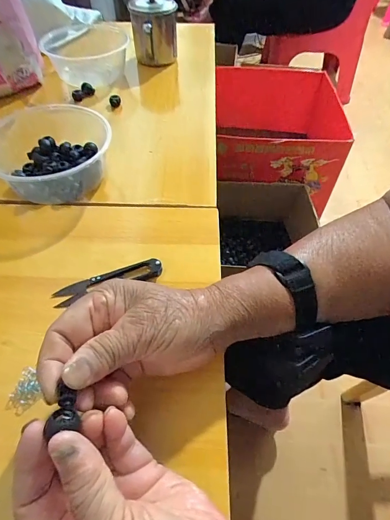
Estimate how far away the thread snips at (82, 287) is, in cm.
31.3
